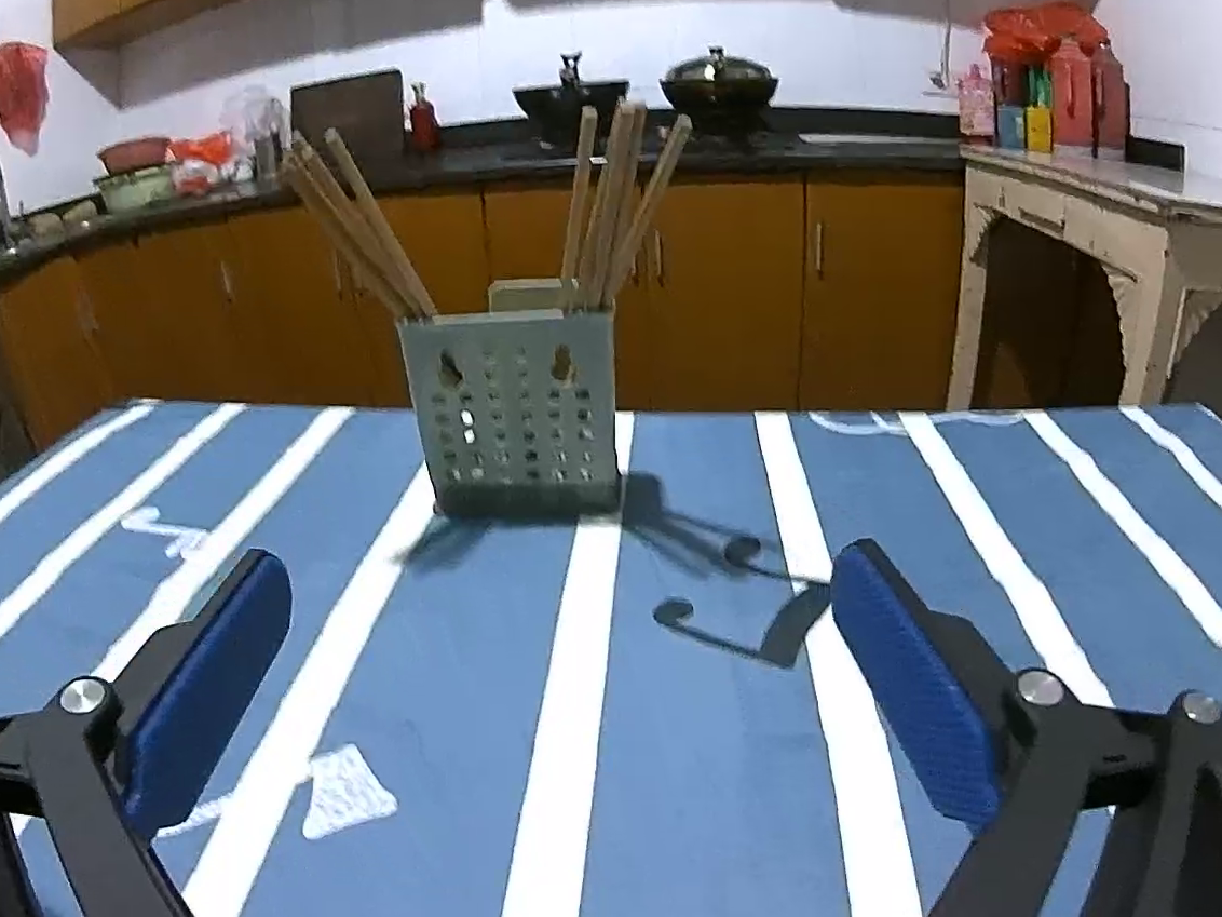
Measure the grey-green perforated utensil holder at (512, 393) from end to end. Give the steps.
Real size ≈ 12.7 cm
Edges: (417, 419), (614, 409)
Size in the image = √((614 − 417)² + (419 − 409)²) = 197 px
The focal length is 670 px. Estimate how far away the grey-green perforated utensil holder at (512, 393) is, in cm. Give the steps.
Distance from the camera = focal length × real size / size in the image = 670 × 12.7 / 197 = 43.2 cm
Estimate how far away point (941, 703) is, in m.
0.069
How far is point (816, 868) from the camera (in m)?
0.191
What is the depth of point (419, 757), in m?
0.261
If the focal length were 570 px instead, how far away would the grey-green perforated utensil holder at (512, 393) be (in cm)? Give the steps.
Distance from the camera = focal length × real size / size in the image = 570 × 12.7 / 197 = 36.7 cm
